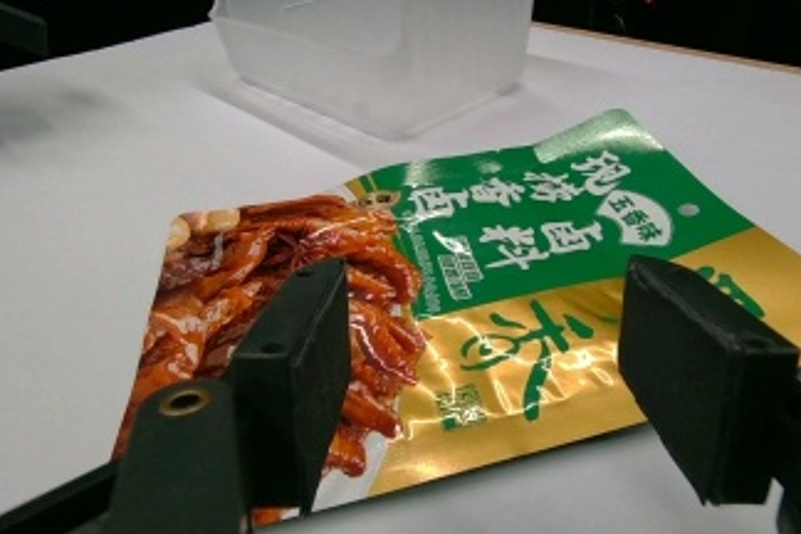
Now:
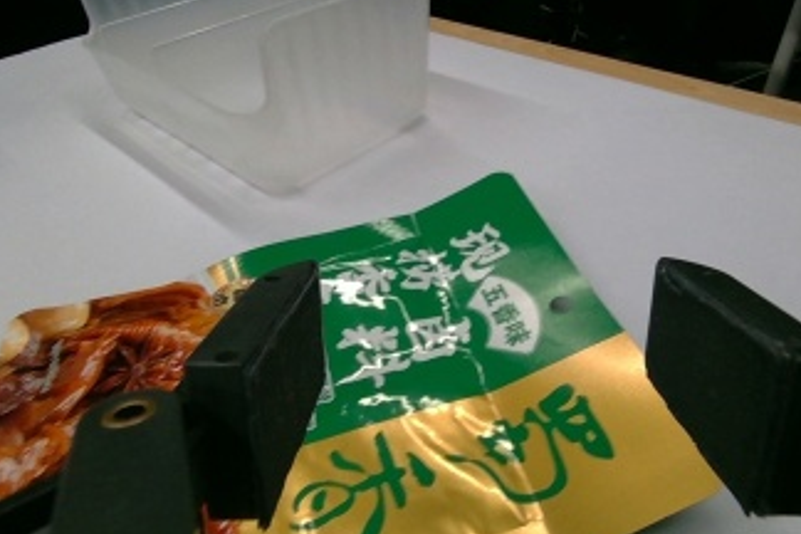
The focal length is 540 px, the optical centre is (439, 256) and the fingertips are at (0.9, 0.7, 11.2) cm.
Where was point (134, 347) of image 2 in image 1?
[293, 234]
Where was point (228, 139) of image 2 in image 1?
[352, 85]
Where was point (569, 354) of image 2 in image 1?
[705, 244]
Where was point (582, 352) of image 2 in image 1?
[717, 242]
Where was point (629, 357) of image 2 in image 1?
[764, 244]
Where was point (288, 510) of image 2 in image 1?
[457, 356]
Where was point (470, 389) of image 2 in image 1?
[612, 272]
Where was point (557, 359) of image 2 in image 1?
[694, 248]
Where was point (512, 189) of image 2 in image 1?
[629, 122]
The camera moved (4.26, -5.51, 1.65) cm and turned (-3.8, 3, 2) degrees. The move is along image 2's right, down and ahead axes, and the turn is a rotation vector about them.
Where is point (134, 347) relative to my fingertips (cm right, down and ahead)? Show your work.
Same point in image 1: (293, 234)
Lens distortion: small
Corrected for the turn = (293, 234) rotated by (3.8, -3, -2) degrees = (260, 203)
Disparity in y = 203 − 347 = -144 px
Pixels from centre = 203 − 256 = -53 px
Depth = (focal length × move down − pixels from centre × move ahead) ÷ disparity = (540 × (-5.51) − (-53) × 1.65) ÷ (-144) = (-2975.4 − (-87.45)) ÷ (-144) = -2887.95 ÷ (-144) = 20.1 cm
Right of the camera = (x − centre x) × depth ÷ focal length = (134 − 439) × 20.1 ÷ 540 = -11.4 cm
Down from the camera = (y − centre y) × depth ÷ focal length = (347 − 256) × 20.1 ÷ 540 = 3.4 cm
From the fingertips = (right, down, depth) − fingertips = (-11.4, 3.4, 20.1) − (0.9, 0.7, 11.2) = (-12.3, 2.7, 8.9) cm
Between the fingers? no
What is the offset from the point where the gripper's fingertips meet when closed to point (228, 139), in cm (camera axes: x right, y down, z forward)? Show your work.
Same point in image 1: (352, 85)
Lens distortion: small
Corrected for the turn = (352, 85) rotated by (3.8, -3, -2) degrees = (313, 46)
Disparity in y = 46 − 139 = -93 px
Pixels from centre = 46 − 256 = -210 px
Depth = (focal length × move down − pixels from centre × move ahead) ÷ disparity = (540 × (-5.51) − (-210) × 1.65) ÷ (-93) = (-2975.4 − (-346.5)) ÷ (-93) = -2628.9 ÷ (-93) = 28.3 cm
Right of the camera = (x − centre x) × depth ÷ focal length = (228 − 439) × 28.3 ÷ 540 = -11.1 cm
Down from the camera = (y − centre y) × depth ÷ focal length = (139 − 256) × 28.3 ÷ 540 = -6.1 cm
From the fingertips = (right, down, depth) − fingertips = (-11.1, -6.1, 28.3) − (0.9, 0.7, 11.2) = (-12.0, -6.8, 17.1) cm
Between the fingers? no
